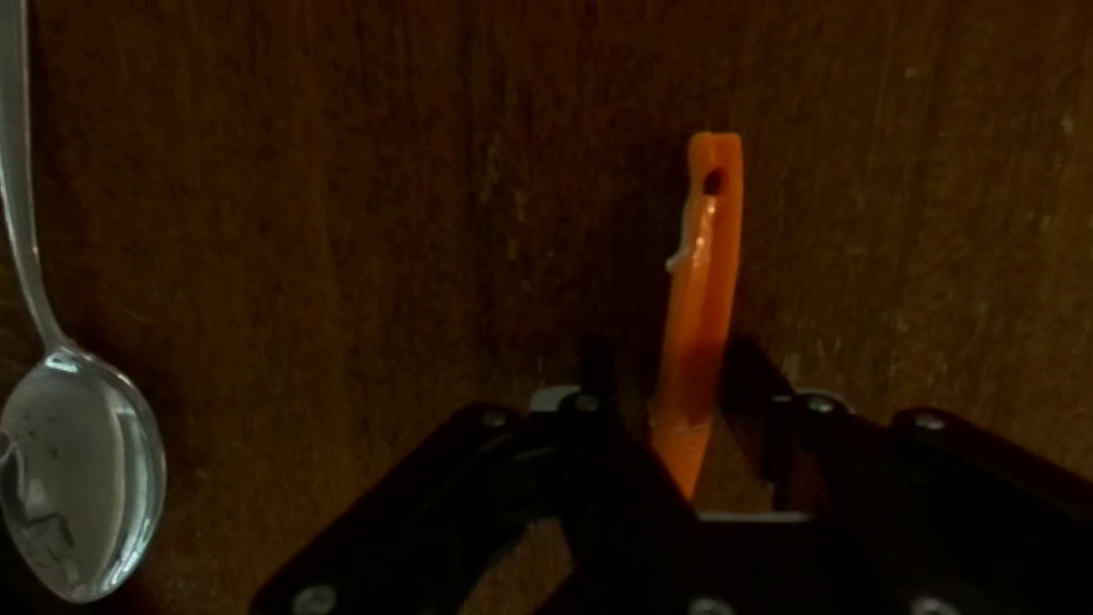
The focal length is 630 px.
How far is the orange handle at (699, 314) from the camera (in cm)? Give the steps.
Real span ≈ 1.6 cm
Edges: (668, 309), (730, 320)
Apparent span = √((730 − 668)² + (320 − 309)²) = 63 px
Distance from the camera = focal length × real span ÷ apparent span = 630 × 1.6 ÷ 63 = 16.0 cm
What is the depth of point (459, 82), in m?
0.154
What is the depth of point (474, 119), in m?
0.156
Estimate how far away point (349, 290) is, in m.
0.167
